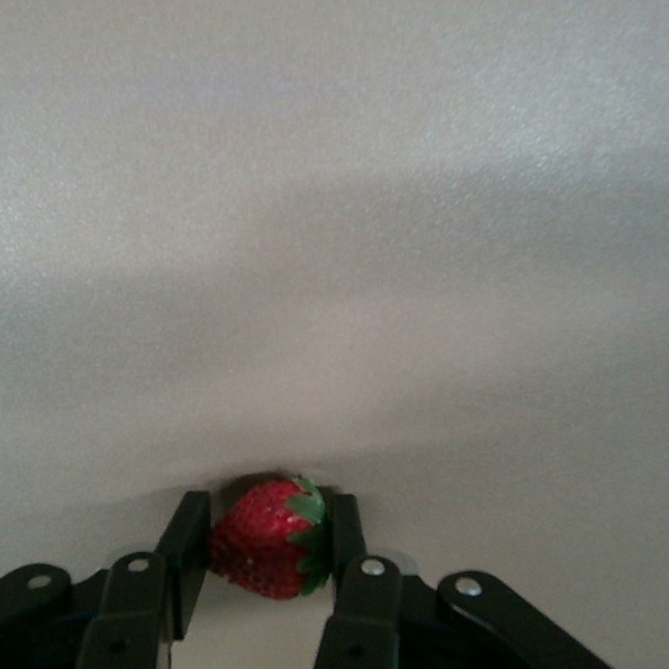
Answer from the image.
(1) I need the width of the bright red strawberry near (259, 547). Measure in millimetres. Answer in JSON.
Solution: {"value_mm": 32}
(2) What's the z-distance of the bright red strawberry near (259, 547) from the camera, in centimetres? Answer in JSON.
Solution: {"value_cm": 13.5}
